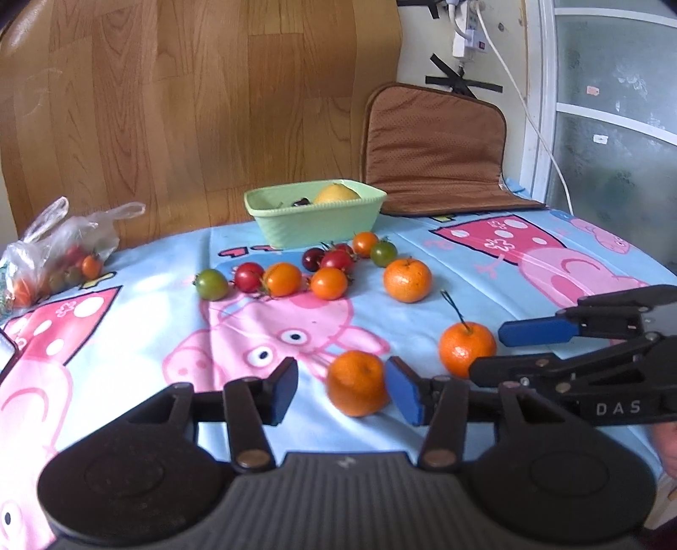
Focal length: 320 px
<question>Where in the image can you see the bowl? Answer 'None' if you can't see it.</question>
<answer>(291, 230)</answer>
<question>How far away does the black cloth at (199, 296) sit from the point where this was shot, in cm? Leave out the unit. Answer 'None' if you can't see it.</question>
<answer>None</answer>
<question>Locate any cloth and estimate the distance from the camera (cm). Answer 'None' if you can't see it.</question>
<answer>(126, 337), 22.0 centimeters</answer>
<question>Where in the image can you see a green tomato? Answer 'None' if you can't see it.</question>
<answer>(210, 284)</answer>
